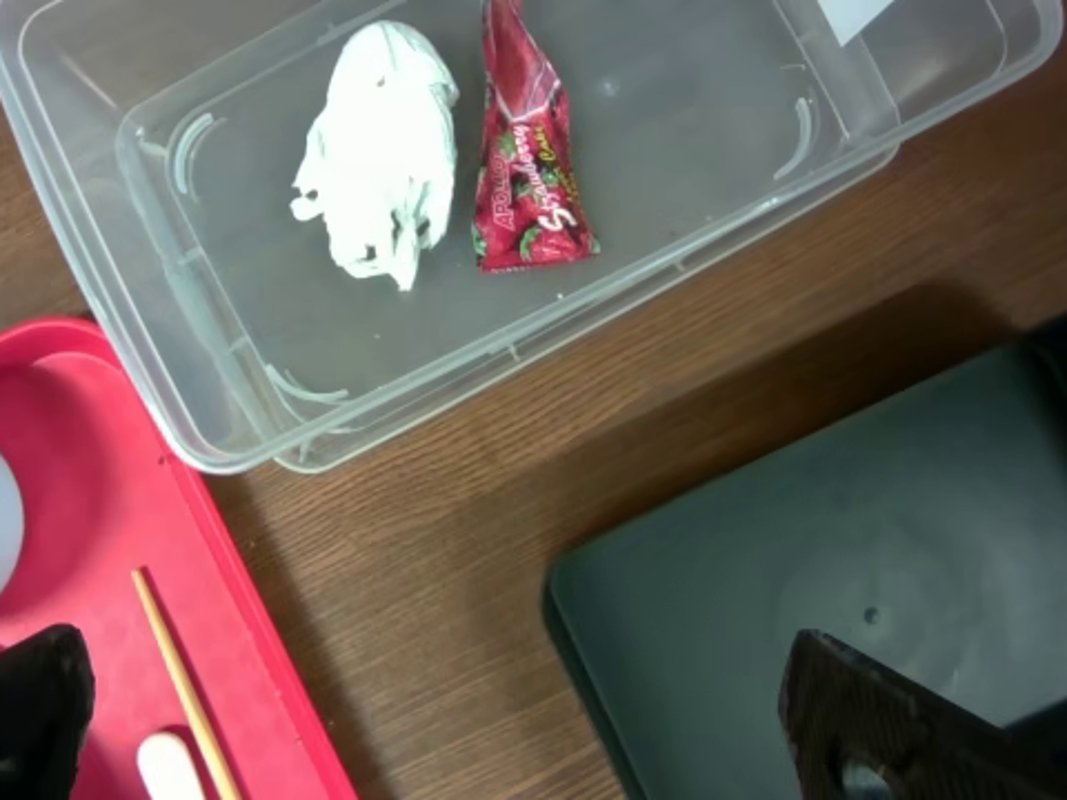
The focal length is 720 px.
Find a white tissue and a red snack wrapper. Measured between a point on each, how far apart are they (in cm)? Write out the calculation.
White tissue: at (381, 147), depth ≈ 30.1 cm
Red snack wrapper: at (527, 223), depth ≈ 31.1 cm
Difference across the image ≈ 6.9 cm
Depth difference = 31.1 - 30.1 = 1.0 cm
Total distance = sqrt(difference across the image^2 + depth difference^2) = sqrt(6.9^2 + 1.0^2) = 7.0 cm
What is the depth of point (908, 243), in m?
0.326
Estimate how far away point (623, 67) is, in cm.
33.2
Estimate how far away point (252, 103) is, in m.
0.332
